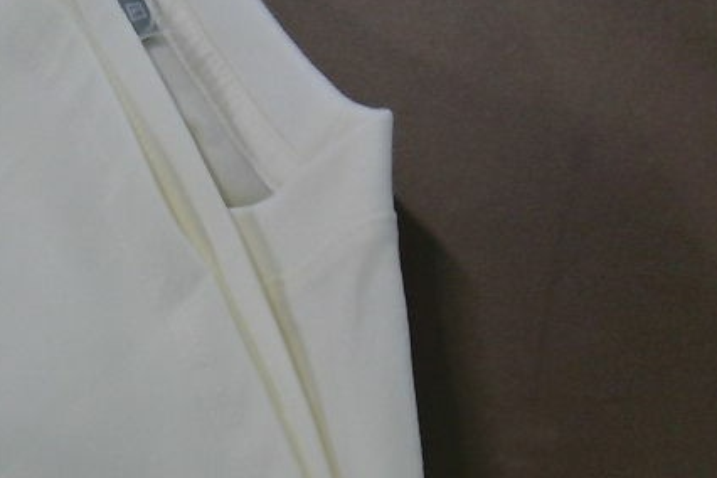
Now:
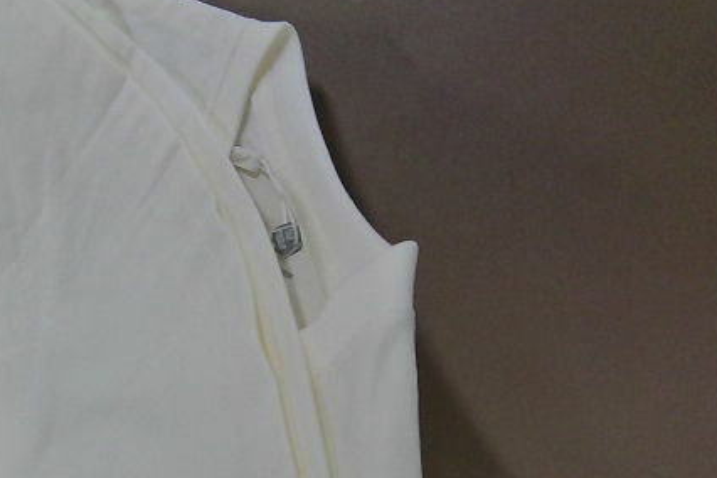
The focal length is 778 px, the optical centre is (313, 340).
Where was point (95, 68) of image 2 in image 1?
out of view
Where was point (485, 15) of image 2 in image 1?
out of view
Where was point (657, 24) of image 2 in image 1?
out of view
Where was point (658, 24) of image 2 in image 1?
out of view
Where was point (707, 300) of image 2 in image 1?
out of view
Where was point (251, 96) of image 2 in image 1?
out of view
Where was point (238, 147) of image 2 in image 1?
out of view
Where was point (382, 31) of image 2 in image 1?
out of view
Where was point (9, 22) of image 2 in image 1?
out of view
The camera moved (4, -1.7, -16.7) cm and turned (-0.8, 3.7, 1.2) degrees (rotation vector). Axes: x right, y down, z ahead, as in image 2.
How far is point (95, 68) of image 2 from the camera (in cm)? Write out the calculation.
Same point in image 1: out of view, so can't triangulate
Estimated depth ~ 34.7 cm
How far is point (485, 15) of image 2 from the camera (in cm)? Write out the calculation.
Same point in image 1: out of view, so can't triangulate
Estimated depth ~ 33.2 cm
